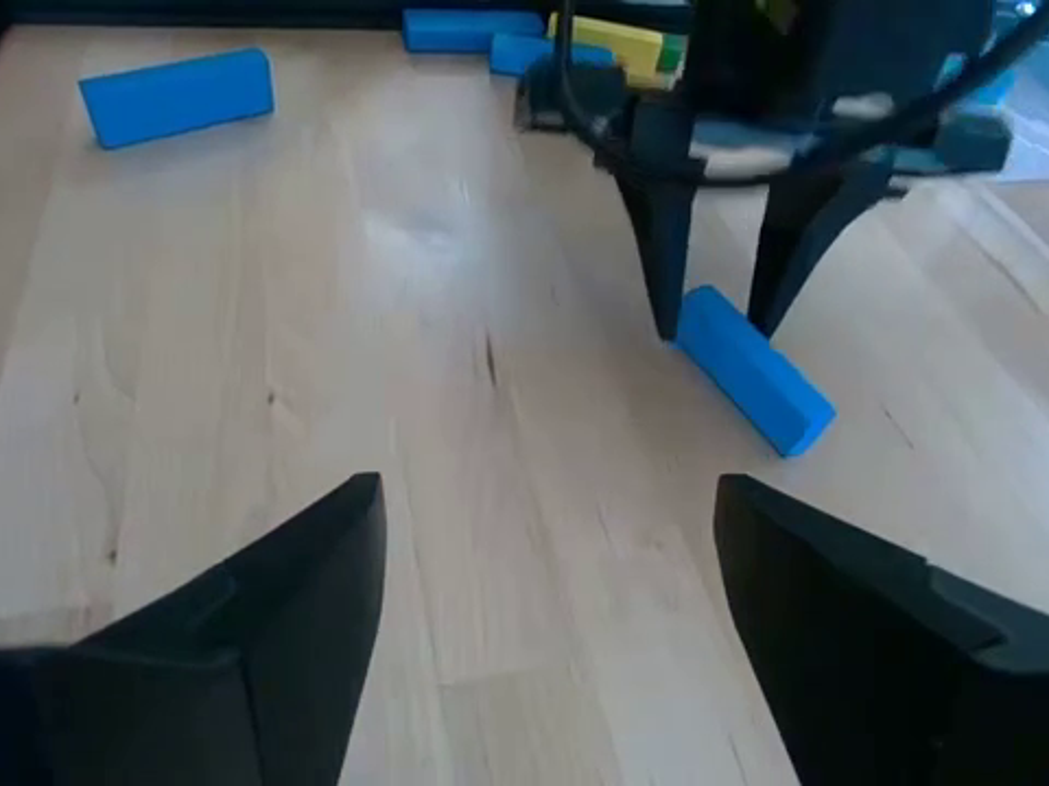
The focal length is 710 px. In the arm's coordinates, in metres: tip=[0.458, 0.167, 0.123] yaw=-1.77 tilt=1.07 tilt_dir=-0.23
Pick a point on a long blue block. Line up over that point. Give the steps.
Long blue block: at (449, 40)
Spot straight below the gripper: (498, 734)
Offset right in the image ≈ -0.032 m
Offset up in the image ≈ 0.397 m
Image right, in the arm's axes = (cos(yaw), sin(yaw)) = (cos(-1.77), sin(-1.77)) = (-0.198, -0.980)
Image up, in the arm's axes = (-sin(yaw), cos(yaw)) = (0.980, -0.198)
Move = offset right × image right + offset up × image up = -0.032 × (-0.198, -0.980) + 0.397 × (0.980, -0.198) = (0.395, -0.047) m
Target = tip + move = (0.458, 0.167) + (0.395, -0.047) = (0.853, 0.120) m
Length of the move = √(0.395² + (-0.047)²) = 0.398 m
Lined up before moving (within 0.02 m)? 0.398 ≥ 0.02, so no
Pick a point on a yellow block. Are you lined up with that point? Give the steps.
Yellow block: at (632, 42)
Spot straight below the gripper: (498, 734)
Offset right in the image ≈ 0.085 m
Offset up in the image ≈ 0.405 m
Image right, in the arm's axes = (cos(yaw), sin(yaw)) = (cos(-1.77), sin(-1.77)) = (-0.198, -0.980)
Image up, in the arm's axes = (-sin(yaw), cos(yaw)) = (0.980, -0.198)
Move = offset right × image right + offset up × image up = 0.085 × (-0.198, -0.980) + 0.405 × (0.980, -0.198) = (0.380, -0.163) m
Target = tip + move = (0.458, 0.167) + (0.380, -0.163) = (0.838, 0.004) m
Length of the move = √(0.380² + (-0.163)²) = 0.413 m
Lined up (within 0.02 m)? 0.413 ≥ 0.02, so no
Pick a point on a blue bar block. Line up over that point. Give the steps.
Blue bar block: at (505, 51)
Spot straight below the gripper: (498, 734)
Offset right in the image ≈ 0.003 m
Offset up in the image ≈ 0.382 m
Image right, in the arm's axes = (cos(yaw), sin(yaw)) = (cos(-1.77), sin(-1.77)) = (-0.198, -0.980)
Image up, in the arm's axes = (-sin(yaw), cos(yaw)) = (0.980, -0.198)
Move = offset right × image right + offset up × image up = 0.003 × (-0.198, -0.980) + 0.382 × (0.980, -0.198) = (0.374, -0.079) m
Target = tip + move = (0.458, 0.167) + (0.374, -0.079) = (0.832, 0.088) m
Length of the move = √(0.374² + (-0.079)²) = 0.382 m
Lined up before moving (within 0.02 m)? 0.382 ≥ 0.02, so no
